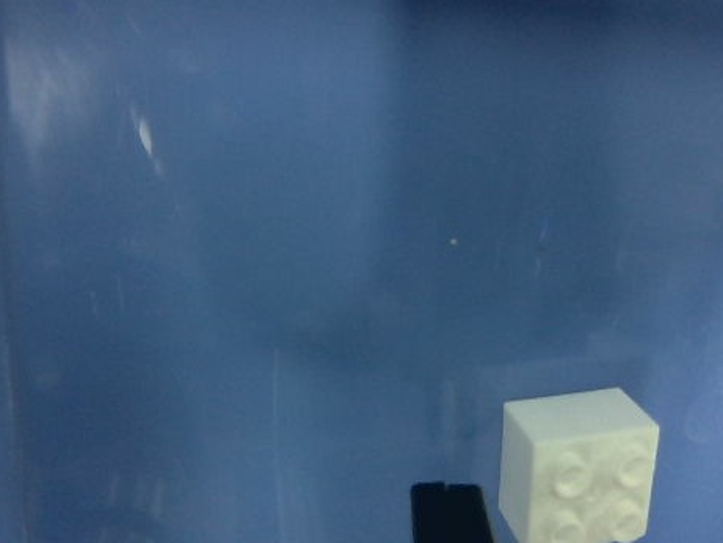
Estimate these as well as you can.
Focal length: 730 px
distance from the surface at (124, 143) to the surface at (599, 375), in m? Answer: 0.125
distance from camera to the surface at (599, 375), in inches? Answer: 7.2
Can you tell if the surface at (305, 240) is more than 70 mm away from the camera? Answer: Yes
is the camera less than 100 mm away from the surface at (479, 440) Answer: No
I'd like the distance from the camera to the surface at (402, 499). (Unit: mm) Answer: 185
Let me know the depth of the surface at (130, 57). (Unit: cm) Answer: 13.8
